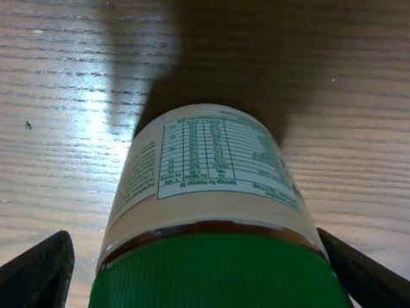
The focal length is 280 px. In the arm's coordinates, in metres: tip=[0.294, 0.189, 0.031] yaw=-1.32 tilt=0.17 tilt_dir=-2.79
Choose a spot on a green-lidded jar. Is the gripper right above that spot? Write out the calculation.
Green-lidded jar: pixel (209, 172)
Spot straight below the gripper: (184, 173)
Gap right in the picture ~ 0.006 m
Gap up in the picture ~ 0.039 m
Picture right, in the arm's axes = (cos(yaw), sin(yaw)) = (cos(-1.32), sin(-1.32)) = (0.248, -0.969)
Picture up, in the arm's axes = (-sin(yaw), cos(yaw)) = (0.969, 0.248)
Move = gap right * picture right + gap up * picture up = 0.006 * (0.248, -0.969) + 0.039 * (0.969, 0.248) = (0.039, 0.004) m
Goal = tip + move = (0.294, 0.189) + (0.039, 0.004) = (0.333, 0.193) m
Length of the move = sqrt(0.039**2 + 0.004**2) = 0.039 m
Lined up (within 0.02 m)? 0.039 >= 0.02, so no
